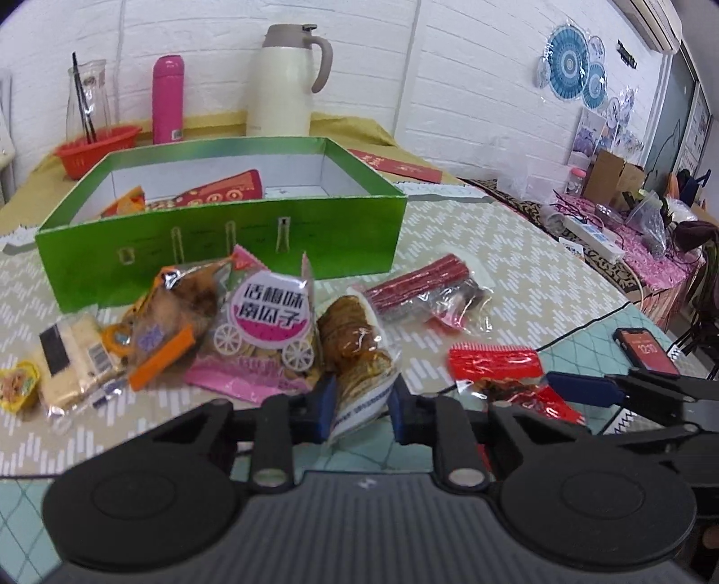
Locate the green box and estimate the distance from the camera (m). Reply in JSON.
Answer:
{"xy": [216, 238], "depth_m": 0.201}

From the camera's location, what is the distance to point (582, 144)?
1130mm

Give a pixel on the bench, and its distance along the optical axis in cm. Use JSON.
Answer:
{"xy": [517, 270], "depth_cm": 33.6}

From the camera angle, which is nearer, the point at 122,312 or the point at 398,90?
the point at 122,312

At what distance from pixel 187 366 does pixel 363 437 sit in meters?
0.103

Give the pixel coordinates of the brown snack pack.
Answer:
[355,355]

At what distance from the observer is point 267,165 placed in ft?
1.235

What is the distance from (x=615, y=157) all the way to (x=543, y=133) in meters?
0.432

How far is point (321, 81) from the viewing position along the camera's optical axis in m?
0.514

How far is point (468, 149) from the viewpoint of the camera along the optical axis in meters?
0.929

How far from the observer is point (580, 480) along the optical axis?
0.049 metres

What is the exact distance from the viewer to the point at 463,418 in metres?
0.087

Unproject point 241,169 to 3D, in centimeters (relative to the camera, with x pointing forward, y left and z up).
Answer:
(36.5, 15.8, 15.7)

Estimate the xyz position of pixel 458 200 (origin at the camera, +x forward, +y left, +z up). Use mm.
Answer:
(486, -134, 149)

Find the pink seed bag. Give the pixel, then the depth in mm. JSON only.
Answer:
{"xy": [265, 333], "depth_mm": 163}

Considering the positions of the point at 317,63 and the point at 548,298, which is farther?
the point at 317,63

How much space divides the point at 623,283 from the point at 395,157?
0.572 metres

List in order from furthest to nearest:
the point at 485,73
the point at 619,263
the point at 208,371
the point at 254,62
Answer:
the point at 485,73 > the point at 619,263 > the point at 254,62 > the point at 208,371

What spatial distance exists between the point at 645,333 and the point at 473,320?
224 millimetres

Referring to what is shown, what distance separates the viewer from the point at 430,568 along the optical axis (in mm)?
37

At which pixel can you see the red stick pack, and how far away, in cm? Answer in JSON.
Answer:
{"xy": [418, 283], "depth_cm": 22.6}

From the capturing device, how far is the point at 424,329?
235 millimetres
